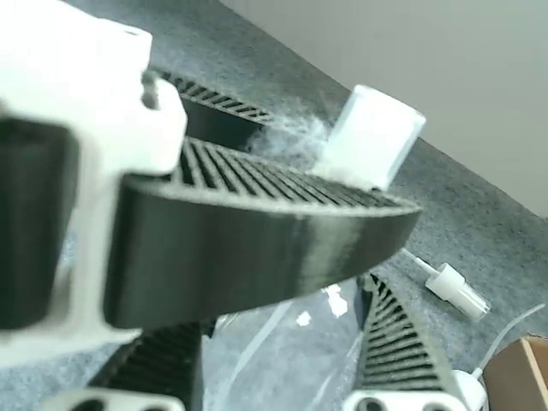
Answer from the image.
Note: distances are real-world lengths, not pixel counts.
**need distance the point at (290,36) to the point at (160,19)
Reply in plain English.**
I get 0.175 m.

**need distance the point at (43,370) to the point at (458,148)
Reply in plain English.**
I get 0.437 m.

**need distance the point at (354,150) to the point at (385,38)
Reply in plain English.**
I get 0.420 m.

